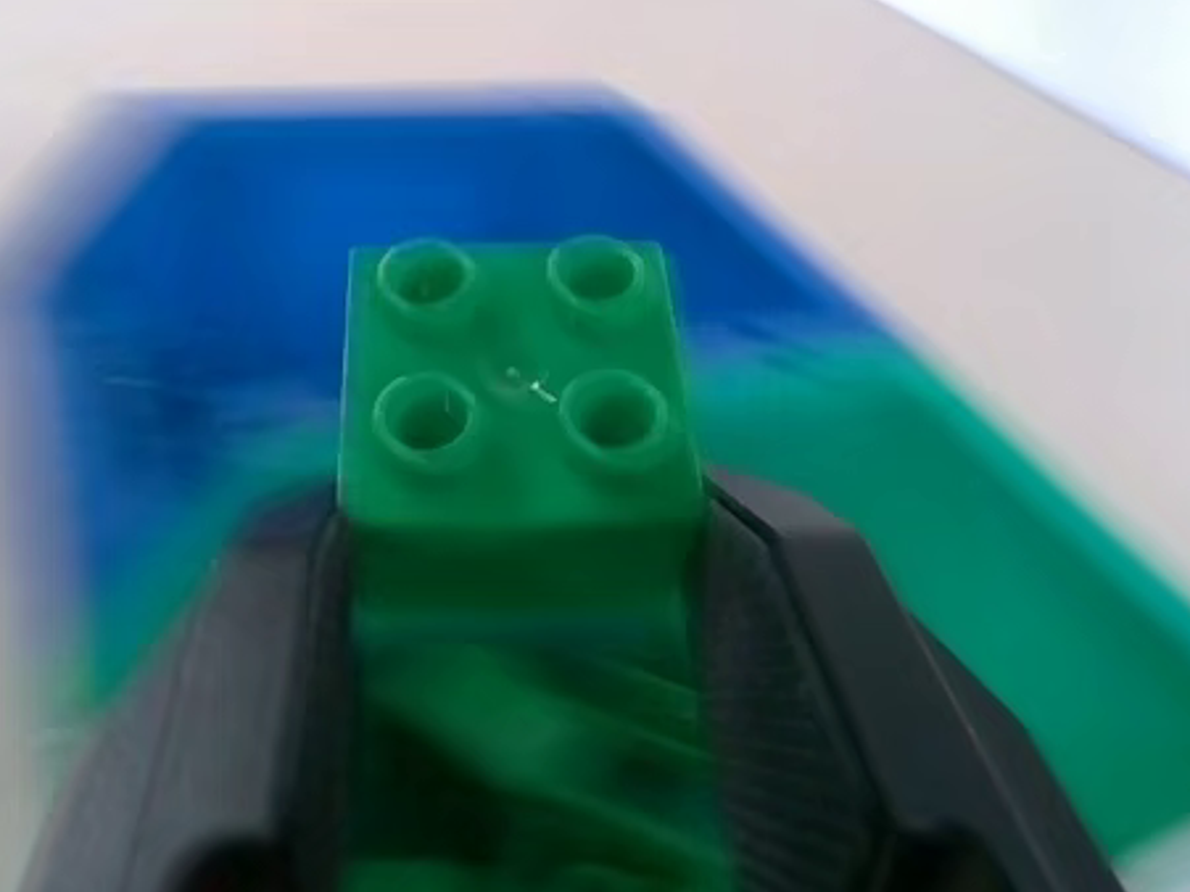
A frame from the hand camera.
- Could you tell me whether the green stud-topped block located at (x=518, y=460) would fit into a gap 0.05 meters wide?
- Yes
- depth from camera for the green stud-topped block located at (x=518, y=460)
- Approximately 0.088 meters.
